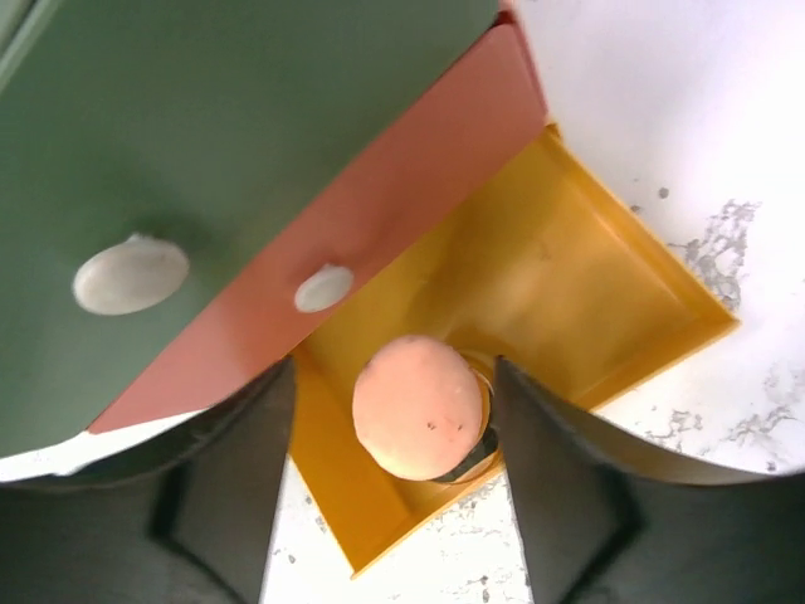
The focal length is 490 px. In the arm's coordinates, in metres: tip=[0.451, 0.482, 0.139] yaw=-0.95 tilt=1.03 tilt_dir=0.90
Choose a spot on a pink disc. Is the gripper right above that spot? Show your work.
Pink disc: pixel (418, 405)
Spot straight below the gripper: (451, 367)
Gap right in the image ≈ -0.015 m
Gap up in the image ≈ -0.015 m
Image right, in the arm's axes = (cos(yaw), sin(yaw)) = (cos(-0.95), sin(-0.95)) = (0.582, -0.813)
Image up, in the arm's axes = (-sin(yaw), cos(yaw)) = (0.813, 0.582)
Move = gap right × image right + gap up × image up = -0.015 × (0.582, -0.813) + (-0.015) × (0.813, 0.582) = (-0.021, 0.003) m
New position = tip + move = (0.451, 0.482) + (-0.021, 0.003) = (0.430, 0.485) m
Distance to move = √((-0.021)² + 0.003²) = 0.021 m
Lined up (within 0.02 m)? 0.021 ≥ 0.02, so no
